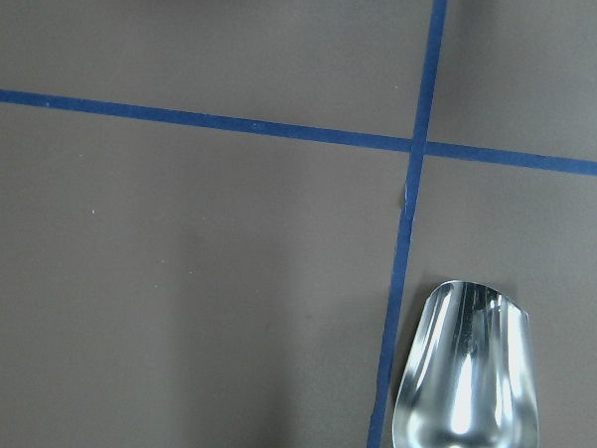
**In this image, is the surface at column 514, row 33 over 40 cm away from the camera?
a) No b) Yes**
a)

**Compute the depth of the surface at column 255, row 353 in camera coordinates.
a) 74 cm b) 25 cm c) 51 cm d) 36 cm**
d)

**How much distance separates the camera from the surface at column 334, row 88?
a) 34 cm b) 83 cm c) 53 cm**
a)

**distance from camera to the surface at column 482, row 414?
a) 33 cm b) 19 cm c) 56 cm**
a)

